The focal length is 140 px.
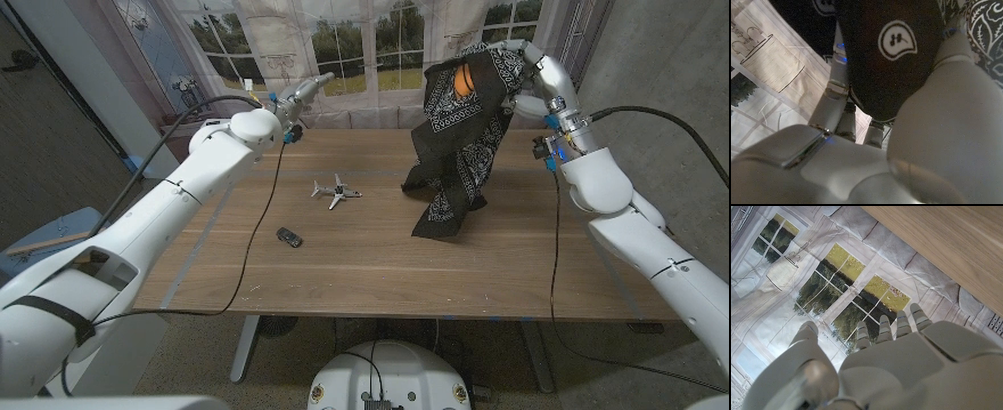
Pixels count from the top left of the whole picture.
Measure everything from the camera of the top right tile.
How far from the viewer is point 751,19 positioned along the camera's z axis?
1.424 ft

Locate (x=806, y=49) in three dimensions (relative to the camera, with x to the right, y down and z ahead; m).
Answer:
(-0.188, -0.156, 0.513)

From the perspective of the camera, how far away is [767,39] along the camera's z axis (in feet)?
1.500

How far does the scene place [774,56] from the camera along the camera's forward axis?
47.6cm

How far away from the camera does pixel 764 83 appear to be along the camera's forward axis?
48.1 centimetres

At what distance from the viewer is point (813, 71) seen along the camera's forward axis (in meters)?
0.531

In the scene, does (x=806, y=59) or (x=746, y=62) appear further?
(x=806, y=59)

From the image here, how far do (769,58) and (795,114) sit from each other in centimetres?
17.4

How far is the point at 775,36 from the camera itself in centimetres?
46.8

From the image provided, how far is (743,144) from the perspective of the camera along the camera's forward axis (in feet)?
1.660

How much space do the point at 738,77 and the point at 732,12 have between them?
148 millimetres

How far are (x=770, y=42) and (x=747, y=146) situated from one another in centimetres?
30.6

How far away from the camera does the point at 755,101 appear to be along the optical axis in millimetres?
491

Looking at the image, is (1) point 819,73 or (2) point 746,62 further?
(1) point 819,73

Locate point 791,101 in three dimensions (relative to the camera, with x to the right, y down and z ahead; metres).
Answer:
(-0.245, -0.001, 0.531)

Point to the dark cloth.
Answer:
(887, 47)

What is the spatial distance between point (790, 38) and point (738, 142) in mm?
331
